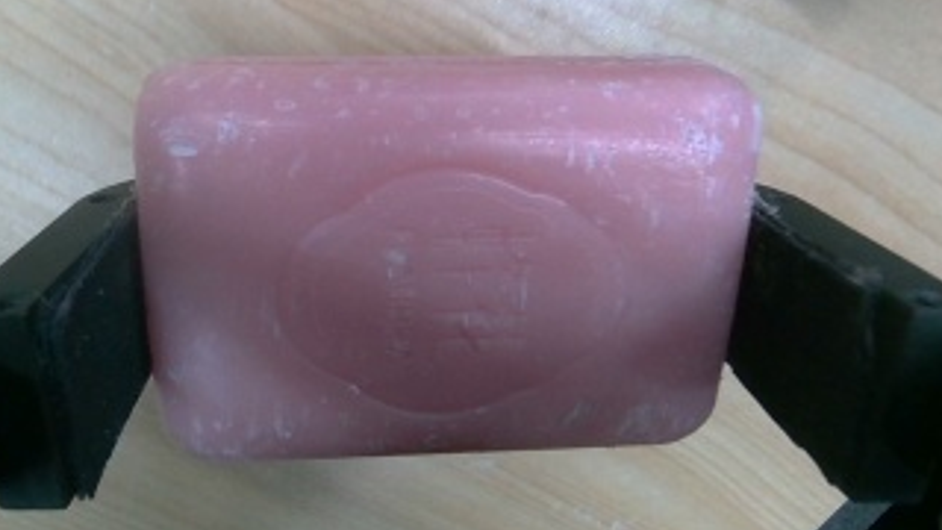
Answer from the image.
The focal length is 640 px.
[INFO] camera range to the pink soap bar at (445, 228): 7 centimetres
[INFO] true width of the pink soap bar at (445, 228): 5 centimetres
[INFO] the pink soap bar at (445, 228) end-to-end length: 7 centimetres
